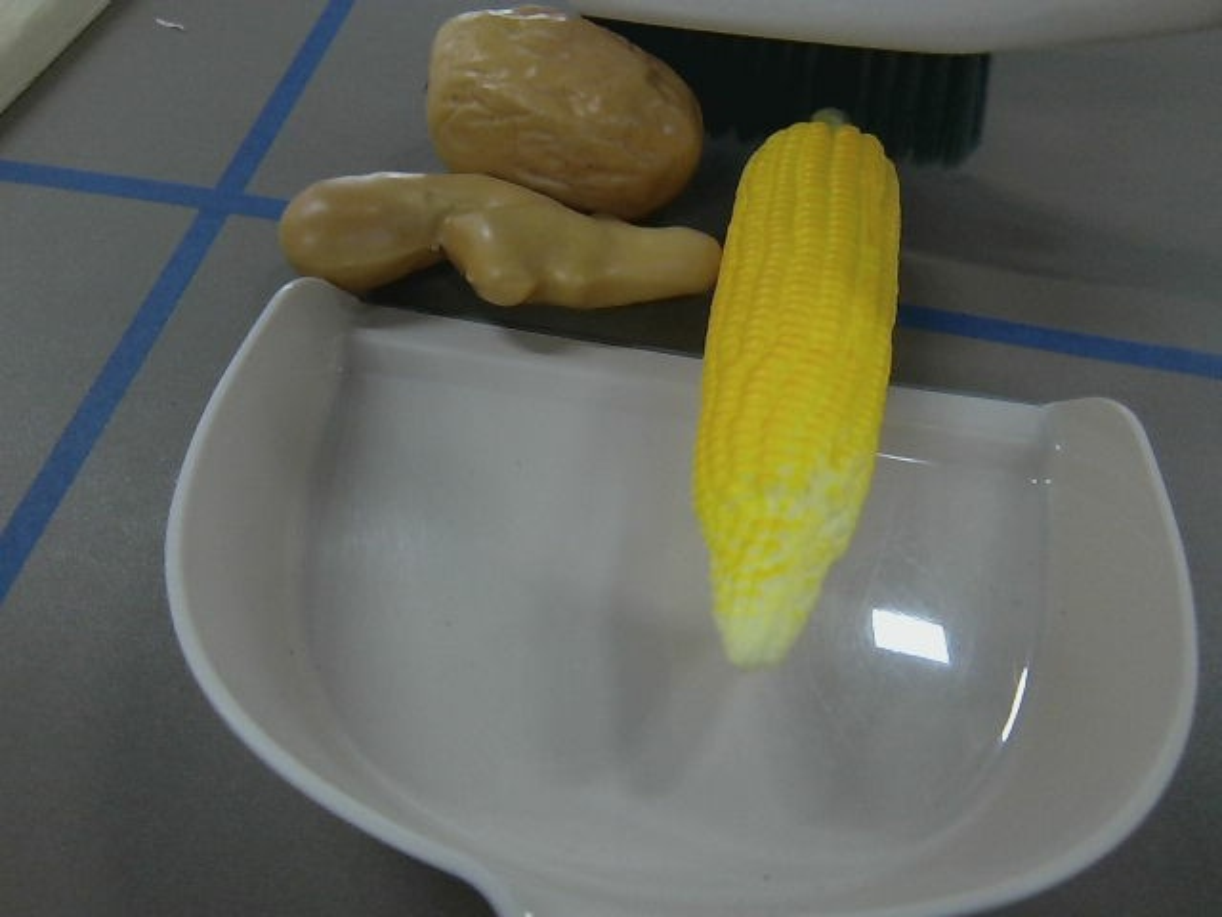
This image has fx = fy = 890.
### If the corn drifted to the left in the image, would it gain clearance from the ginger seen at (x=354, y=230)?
No.

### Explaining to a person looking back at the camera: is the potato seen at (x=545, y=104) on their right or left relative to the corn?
Right.

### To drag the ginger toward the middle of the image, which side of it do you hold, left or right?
Right.

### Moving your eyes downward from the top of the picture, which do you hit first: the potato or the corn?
The potato.

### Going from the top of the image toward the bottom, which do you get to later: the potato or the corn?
The corn.

